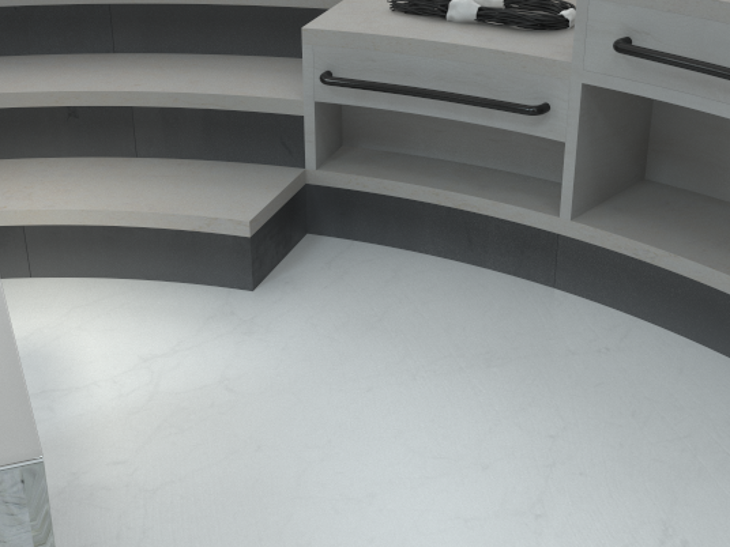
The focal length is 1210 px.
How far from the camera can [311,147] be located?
2.94 m

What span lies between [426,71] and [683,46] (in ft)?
2.00

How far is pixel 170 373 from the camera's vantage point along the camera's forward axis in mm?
2413

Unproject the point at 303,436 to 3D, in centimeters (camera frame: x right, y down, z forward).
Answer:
(-11, 30, 221)

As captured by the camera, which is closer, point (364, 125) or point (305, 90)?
point (305, 90)

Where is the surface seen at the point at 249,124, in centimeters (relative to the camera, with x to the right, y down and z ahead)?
(-28, -36, 296)

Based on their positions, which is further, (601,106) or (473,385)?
(601,106)

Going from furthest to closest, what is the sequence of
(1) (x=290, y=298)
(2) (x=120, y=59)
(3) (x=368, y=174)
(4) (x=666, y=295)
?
(2) (x=120, y=59) > (3) (x=368, y=174) > (1) (x=290, y=298) > (4) (x=666, y=295)

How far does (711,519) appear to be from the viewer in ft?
6.51

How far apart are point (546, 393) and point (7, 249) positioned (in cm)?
130

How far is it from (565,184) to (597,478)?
780 mm

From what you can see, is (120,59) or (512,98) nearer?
(512,98)

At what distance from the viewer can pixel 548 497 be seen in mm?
2036

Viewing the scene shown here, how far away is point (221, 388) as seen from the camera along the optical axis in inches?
93.0

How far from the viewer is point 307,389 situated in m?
2.36

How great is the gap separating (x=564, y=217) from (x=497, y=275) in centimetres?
23

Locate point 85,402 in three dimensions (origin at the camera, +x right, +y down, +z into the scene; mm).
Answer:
(-544, 250, 2315)

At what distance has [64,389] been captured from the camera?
92.7 inches

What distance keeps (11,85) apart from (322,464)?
147 cm

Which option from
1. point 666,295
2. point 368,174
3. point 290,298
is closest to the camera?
point 666,295

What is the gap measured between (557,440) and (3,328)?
116cm

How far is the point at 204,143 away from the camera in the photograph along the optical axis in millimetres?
3011

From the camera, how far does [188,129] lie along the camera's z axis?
300 cm
